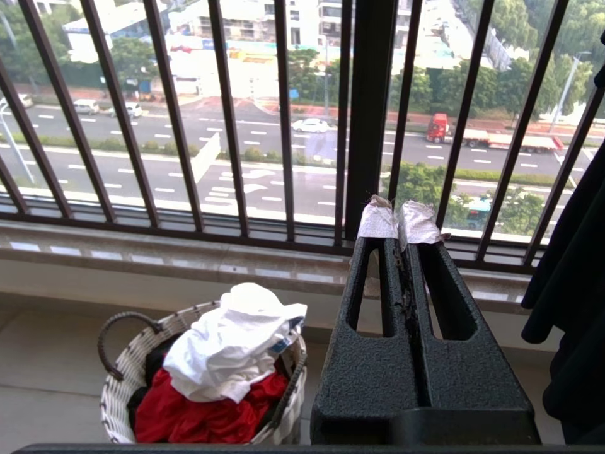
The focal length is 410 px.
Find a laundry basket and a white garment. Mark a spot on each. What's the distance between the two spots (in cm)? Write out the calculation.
Laundry basket: at (280, 432), depth ≈ 76.2 cm
White garment: at (224, 354), depth ≈ 71.0 cm
Offset across the image ≈ 18.4 cm
Depth offset = 76.2 - 71.0 = 5.2 cm
Total distance = √(offset across the image² + depth offset²) = √(18.4² + 5.2²) = 19.1 cm
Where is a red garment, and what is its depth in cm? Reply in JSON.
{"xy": [176, 420], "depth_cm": 75.2}
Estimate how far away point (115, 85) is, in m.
0.906
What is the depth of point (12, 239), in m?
1.177
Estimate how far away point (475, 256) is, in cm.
109.9
